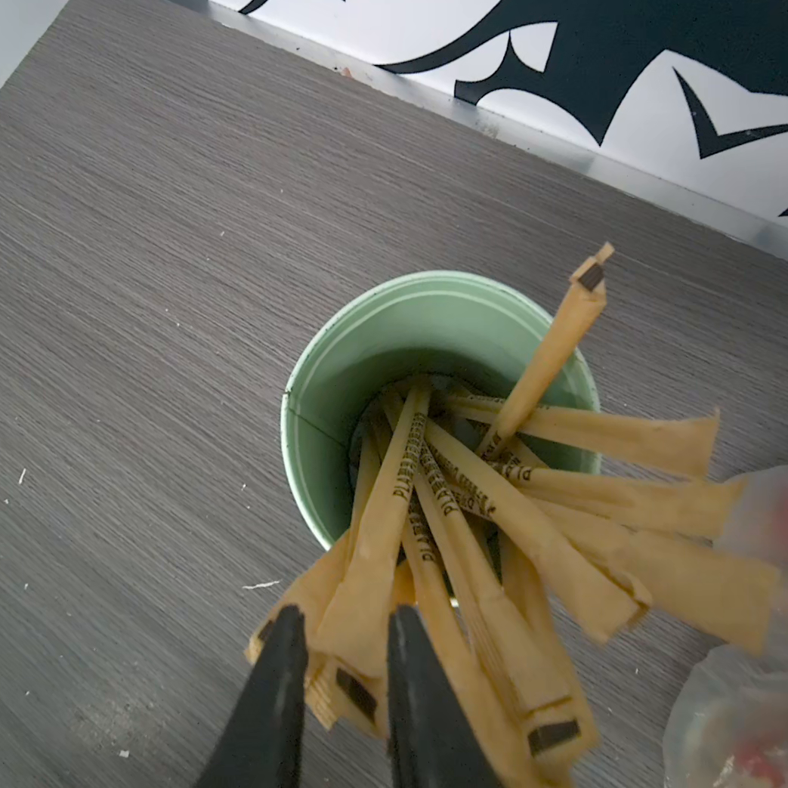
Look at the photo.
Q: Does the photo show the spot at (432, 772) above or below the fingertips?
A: Below.
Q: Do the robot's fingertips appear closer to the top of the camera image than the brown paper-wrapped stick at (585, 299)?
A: No.
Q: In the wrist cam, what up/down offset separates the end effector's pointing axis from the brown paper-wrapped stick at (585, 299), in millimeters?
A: Up 35 mm.
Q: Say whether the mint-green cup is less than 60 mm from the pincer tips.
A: No.
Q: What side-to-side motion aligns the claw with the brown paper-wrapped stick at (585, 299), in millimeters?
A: Right 63 mm.
